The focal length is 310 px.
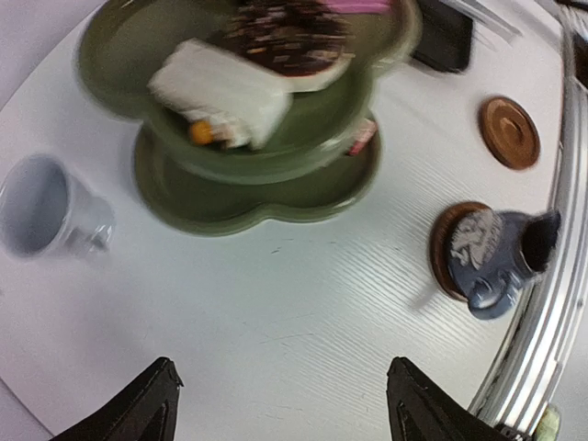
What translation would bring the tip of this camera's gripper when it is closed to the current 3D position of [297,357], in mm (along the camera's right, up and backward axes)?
(11, -76, -170)

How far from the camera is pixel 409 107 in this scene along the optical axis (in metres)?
0.331

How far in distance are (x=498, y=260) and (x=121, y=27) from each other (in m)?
0.355

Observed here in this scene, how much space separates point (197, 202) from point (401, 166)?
21.1 cm

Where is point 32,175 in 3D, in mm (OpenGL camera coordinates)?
(-211, 33, -201)

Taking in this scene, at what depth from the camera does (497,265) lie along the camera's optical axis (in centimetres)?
21.7

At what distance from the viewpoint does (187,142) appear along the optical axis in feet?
0.487

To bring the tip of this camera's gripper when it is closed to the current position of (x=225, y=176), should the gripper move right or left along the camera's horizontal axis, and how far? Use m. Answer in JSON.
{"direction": "left", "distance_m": 0.029}

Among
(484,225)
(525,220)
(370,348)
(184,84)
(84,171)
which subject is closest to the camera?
(184,84)

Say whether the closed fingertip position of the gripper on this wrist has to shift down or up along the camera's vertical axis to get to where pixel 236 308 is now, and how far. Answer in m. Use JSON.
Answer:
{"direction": "down", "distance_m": 0.031}

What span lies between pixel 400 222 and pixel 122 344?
0.976ft

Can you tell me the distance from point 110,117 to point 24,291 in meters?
0.221

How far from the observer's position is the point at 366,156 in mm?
301

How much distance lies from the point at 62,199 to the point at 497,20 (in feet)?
1.992

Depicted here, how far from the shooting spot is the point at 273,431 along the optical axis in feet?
0.805

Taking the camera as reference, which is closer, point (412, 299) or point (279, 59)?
point (279, 59)

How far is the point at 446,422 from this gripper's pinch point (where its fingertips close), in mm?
54

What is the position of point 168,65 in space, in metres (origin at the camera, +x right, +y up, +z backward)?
(-0.061, 0.078, -0.143)

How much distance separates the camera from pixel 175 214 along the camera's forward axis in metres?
0.277

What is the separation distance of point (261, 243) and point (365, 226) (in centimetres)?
10.0

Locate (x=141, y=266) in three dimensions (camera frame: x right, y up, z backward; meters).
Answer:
(-0.136, -0.049, -0.272)

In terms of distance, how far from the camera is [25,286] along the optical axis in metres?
0.256

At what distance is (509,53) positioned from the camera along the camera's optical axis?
14.90 inches

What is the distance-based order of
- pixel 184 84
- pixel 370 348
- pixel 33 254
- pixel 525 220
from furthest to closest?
pixel 370 348 > pixel 525 220 > pixel 33 254 > pixel 184 84

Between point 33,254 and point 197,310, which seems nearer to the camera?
point 33,254

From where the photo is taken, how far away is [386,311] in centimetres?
27.8
